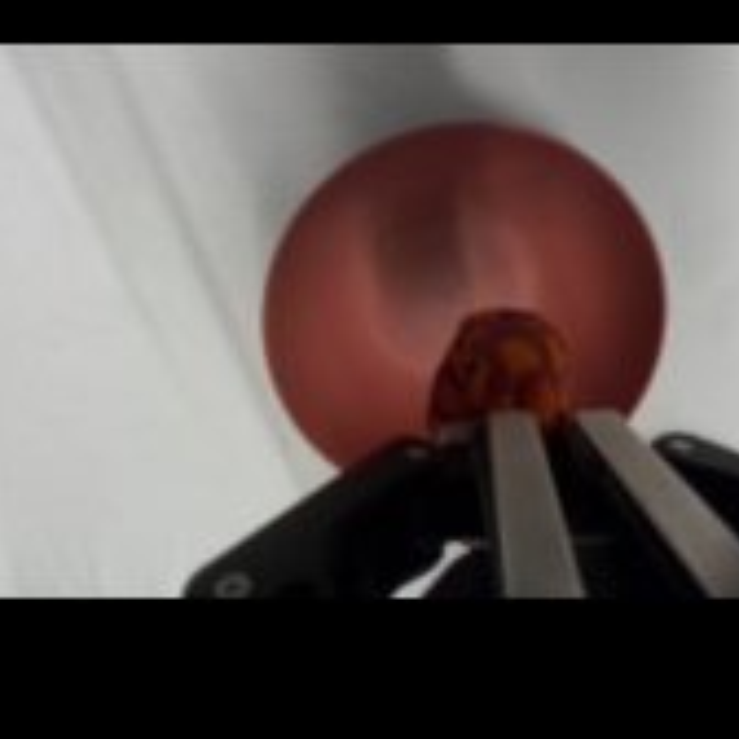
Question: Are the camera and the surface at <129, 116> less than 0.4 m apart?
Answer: Yep.

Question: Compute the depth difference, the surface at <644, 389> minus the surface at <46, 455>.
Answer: -0.103 m.

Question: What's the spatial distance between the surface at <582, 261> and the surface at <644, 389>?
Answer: 0.067 m.

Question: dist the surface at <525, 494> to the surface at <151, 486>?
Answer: 0.297 m.

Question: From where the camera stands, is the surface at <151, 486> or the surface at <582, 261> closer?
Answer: The surface at <582, 261>.

